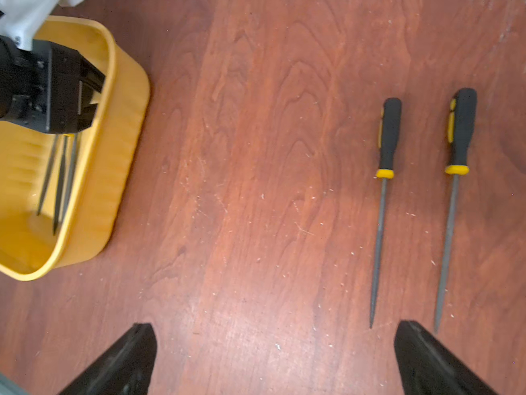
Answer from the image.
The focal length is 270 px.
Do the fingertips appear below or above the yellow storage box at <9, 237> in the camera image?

Below.

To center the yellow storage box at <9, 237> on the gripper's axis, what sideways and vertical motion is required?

Left by 315 millimetres and down by 103 millimetres.

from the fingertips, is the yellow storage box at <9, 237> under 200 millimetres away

Nope.

